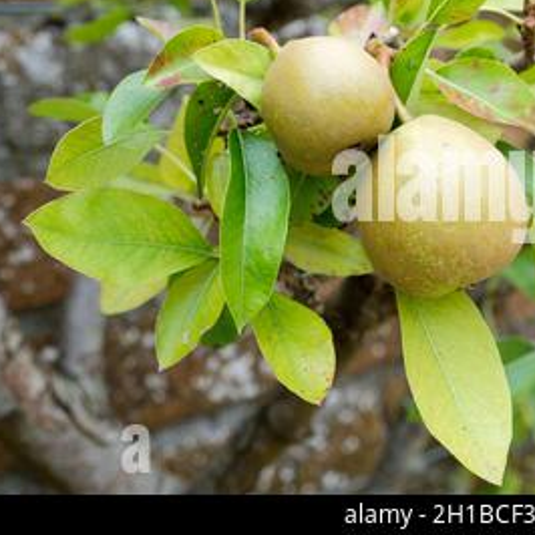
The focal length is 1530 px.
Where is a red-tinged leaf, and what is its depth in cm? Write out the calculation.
Location: (182, 59)
Edge pixels: (149, 85), (214, 29)
Apparent size = sqrt((214 - 149)**2 + (85 - 29)**2) = 86 px
Actual size ~ 3.1 cm
Distance from the camera = focal length * actual size / apparent size = 1530 * 3.1 / 86 = 55.2 cm
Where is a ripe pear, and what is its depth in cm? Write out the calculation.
Location: (439, 208)
Edge pixels: (425, 115), (453, 290)
Apparent size = sqrt((453 - 425)**2 + (290 - 115)**2) = 177 px
Actual size ~ 6.3 cm
Distance from the camera = focal length * actual size / apparent size = 1530 * 6.3 / 177 = 54.5 cm
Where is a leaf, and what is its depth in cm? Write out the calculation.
Location: (457, 381)
Edge pixels: (427, 300), (497, 483)
Apparent size = sqrt((497 - 427)**2 + (483 - 300)**2) = 196 px
Actual size ~ 7.4 cm
Distance from the camera = focal length * actual size / apparent size = 1530 * 7.4 / 196 = 57.8 cm
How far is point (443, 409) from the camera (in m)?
0.569
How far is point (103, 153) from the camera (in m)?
0.587
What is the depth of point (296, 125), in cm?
53.8
